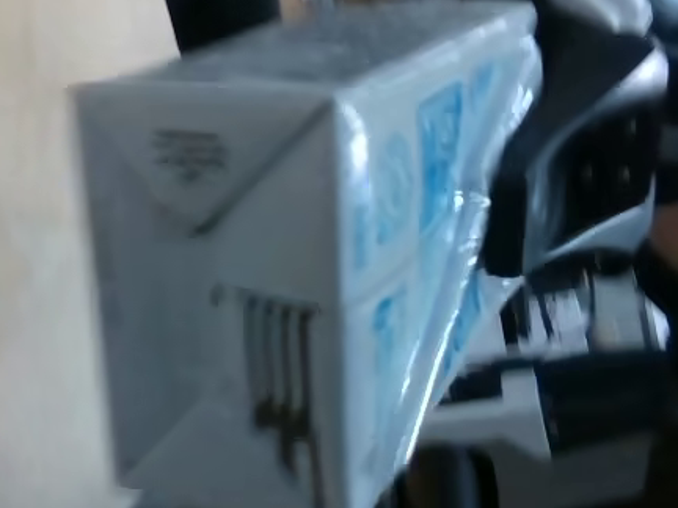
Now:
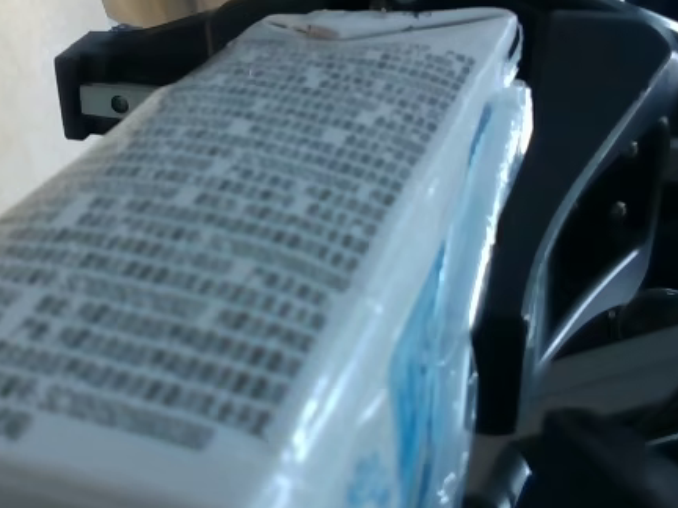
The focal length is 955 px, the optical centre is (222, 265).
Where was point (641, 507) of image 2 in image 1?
on the gripper
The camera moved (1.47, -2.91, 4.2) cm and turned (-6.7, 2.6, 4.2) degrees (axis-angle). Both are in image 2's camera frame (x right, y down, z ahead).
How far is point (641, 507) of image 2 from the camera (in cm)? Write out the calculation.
Match in image 1: it moves with the camera, so can't triangulate
Depth by eye ≈ 10.1 cm
